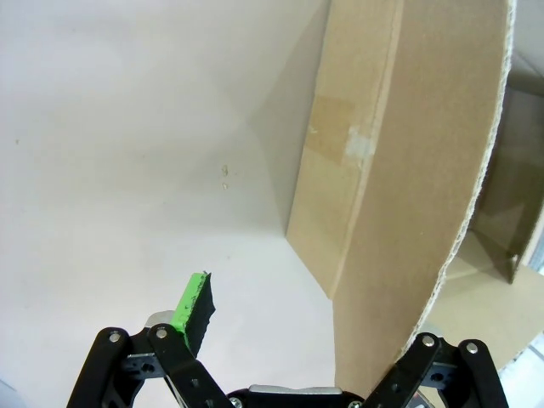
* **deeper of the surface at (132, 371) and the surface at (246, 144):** surface at (246, 144)
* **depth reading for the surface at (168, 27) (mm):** 205
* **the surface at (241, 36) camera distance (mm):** 227
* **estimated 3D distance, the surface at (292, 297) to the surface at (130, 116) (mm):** 269
